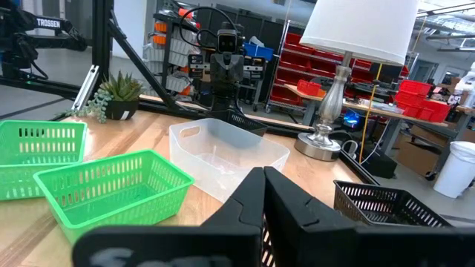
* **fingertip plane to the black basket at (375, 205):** 28 cm
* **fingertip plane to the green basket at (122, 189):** 21 cm
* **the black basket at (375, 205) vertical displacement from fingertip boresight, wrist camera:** 22 cm down
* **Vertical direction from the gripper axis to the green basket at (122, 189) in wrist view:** down
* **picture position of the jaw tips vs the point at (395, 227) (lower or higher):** higher
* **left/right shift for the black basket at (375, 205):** 24 cm right
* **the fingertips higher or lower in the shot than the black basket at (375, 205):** higher
